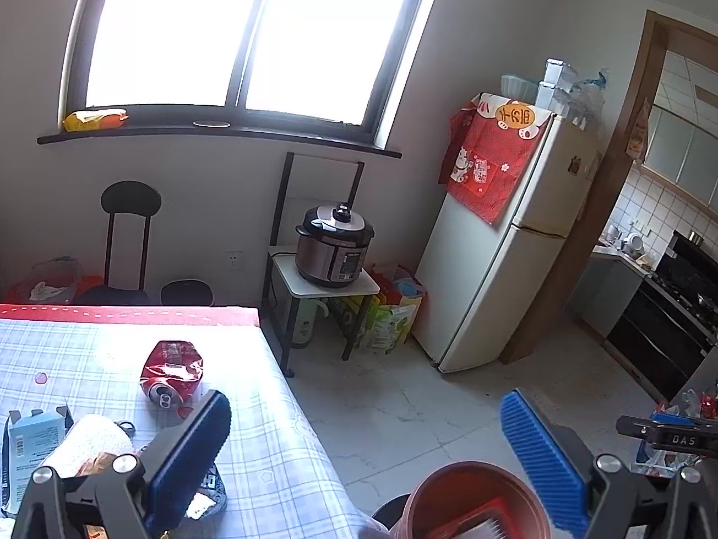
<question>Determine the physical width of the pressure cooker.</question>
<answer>roughly 268mm</answer>
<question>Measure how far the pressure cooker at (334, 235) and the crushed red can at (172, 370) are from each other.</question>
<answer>roughly 831mm</answer>
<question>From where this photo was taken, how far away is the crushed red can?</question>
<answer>roughly 413mm</answer>
